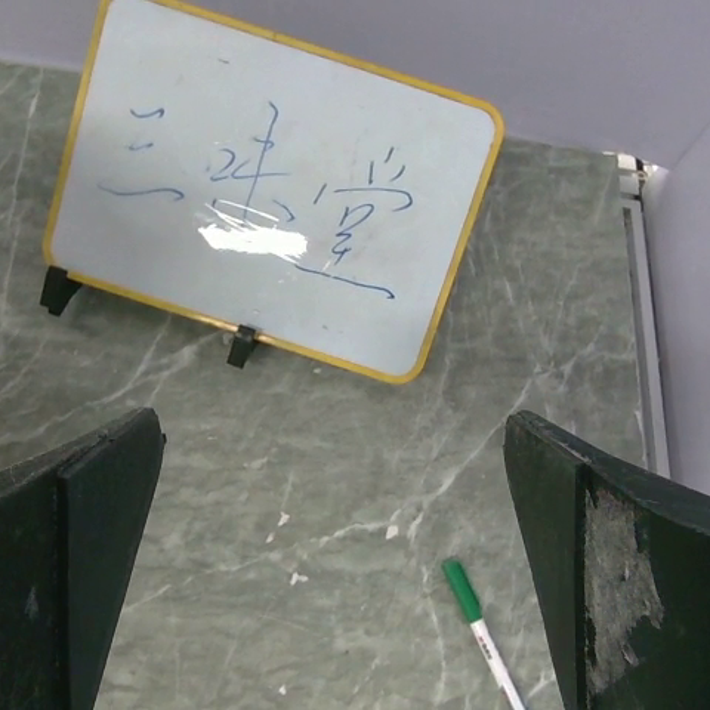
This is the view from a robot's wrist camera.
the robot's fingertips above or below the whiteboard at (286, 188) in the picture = below
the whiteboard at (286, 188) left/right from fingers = left 5cm
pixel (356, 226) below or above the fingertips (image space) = above
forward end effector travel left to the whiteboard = 28cm
